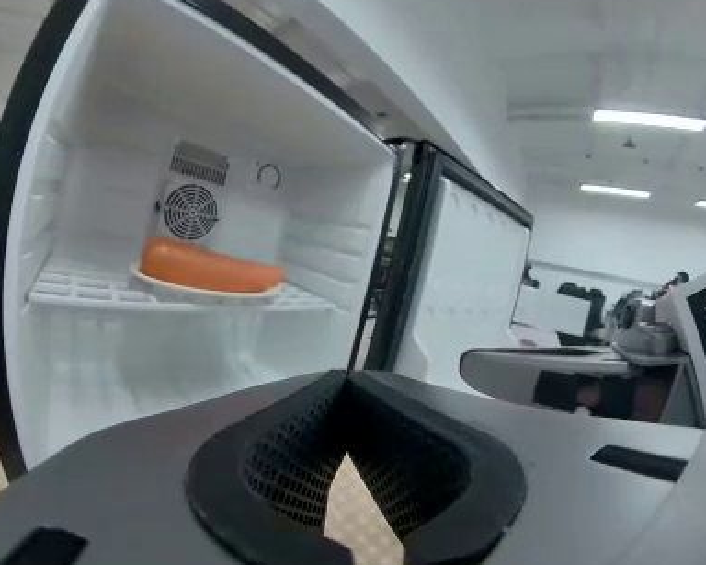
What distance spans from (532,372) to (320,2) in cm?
153.1

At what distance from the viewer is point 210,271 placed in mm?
272

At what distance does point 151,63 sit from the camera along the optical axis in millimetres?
183

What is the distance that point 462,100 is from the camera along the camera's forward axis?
2.038 metres

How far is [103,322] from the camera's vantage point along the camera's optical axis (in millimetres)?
310

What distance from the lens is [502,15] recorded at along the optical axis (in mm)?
1518

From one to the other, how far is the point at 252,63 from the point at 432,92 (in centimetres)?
204.4

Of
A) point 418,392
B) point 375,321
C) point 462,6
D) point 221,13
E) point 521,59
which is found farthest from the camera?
point 521,59

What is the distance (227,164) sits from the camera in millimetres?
387

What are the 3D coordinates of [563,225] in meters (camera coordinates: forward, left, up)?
(4.053, -3.578, 0.840)

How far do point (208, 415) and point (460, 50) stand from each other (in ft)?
9.093

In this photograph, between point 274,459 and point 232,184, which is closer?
point 274,459

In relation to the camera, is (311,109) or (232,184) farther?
(232,184)

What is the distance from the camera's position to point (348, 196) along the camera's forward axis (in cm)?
41.0

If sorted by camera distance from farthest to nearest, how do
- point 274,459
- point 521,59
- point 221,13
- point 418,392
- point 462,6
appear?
point 521,59 → point 462,6 → point 221,13 → point 418,392 → point 274,459

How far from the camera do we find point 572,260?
399.4 cm

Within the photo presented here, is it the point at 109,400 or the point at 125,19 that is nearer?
the point at 125,19

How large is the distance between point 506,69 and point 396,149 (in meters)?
3.161

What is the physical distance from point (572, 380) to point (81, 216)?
485 millimetres

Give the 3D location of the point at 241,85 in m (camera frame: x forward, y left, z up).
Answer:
(0.227, 0.114, 0.199)

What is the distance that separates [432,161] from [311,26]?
54.34 inches

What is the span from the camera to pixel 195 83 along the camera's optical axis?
0.741 feet

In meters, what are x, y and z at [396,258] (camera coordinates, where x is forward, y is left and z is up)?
(0.380, -0.060, 0.032)
